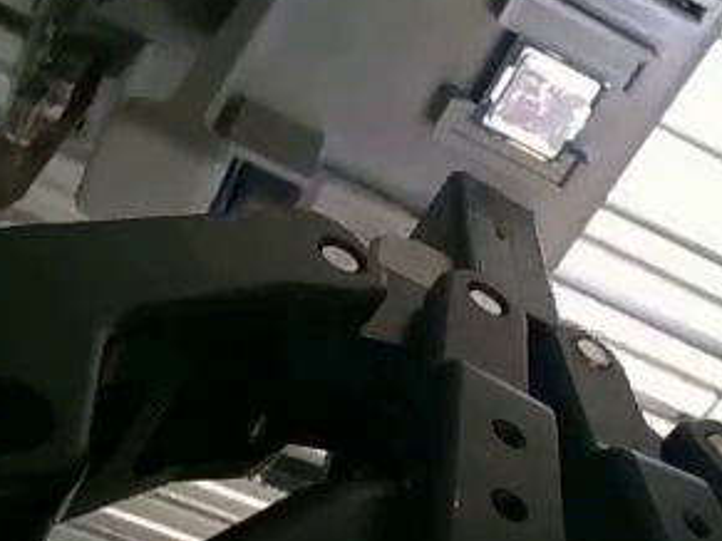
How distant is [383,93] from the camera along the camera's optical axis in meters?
0.357

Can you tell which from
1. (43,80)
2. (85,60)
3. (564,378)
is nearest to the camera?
(564,378)

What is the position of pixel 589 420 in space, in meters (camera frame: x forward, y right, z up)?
(0.105, 0.025, -0.016)

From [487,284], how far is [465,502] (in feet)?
0.150

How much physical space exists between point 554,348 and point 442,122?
0.786ft

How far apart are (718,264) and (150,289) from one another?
0.345 metres

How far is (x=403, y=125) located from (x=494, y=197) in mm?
212

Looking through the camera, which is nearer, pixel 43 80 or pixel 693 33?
pixel 43 80

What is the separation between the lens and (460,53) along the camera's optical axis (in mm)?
346

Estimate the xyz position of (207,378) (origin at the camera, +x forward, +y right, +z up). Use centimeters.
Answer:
(10.0, -1.5, -1.1)

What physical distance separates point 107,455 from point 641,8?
0.284 m

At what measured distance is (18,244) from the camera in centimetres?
8.9

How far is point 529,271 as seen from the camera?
0.136 m

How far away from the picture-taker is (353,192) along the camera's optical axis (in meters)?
0.367

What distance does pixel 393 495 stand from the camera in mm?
88

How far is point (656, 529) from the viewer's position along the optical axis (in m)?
0.085

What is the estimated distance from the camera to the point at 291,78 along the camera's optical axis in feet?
1.171

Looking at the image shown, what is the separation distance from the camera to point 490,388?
9.6 cm

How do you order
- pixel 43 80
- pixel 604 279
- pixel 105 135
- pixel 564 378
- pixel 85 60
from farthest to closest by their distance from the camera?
pixel 604 279, pixel 85 60, pixel 43 80, pixel 105 135, pixel 564 378

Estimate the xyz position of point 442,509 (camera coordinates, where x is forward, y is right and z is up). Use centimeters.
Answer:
(7.7, 0.7, -1.9)

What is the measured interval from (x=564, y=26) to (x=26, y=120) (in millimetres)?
175

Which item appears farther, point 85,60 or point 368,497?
point 85,60
